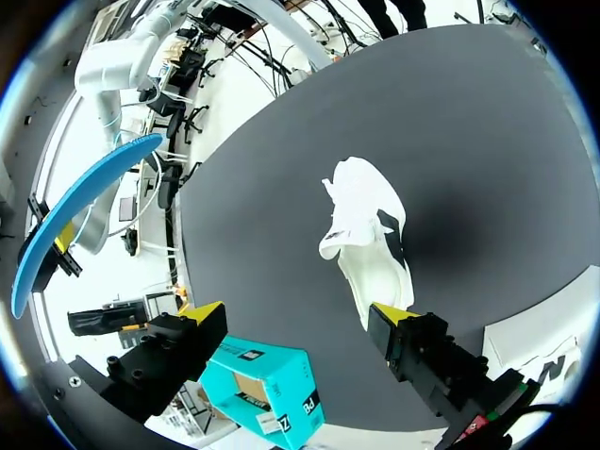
Roughly how far is the spot at pixel (432, 124) from the spot at pixel (402, 151) in the actual scene?
Options: 0.14 m | 0.09 m | 0.21 m
0.09 m
Roughly how far is the spot at pixel (428, 158) from the spot at pixel (351, 264) in the actual scene?
Options: 0.24 m | 0.11 m | 0.05 m | 0.52 m
0.24 m
Roughly how far is the spot at pixel (247, 289) from the spot at pixel (331, 302) in the actual scene?
Options: 0.09 m | 0.27 m | 0.16 m
0.27 m
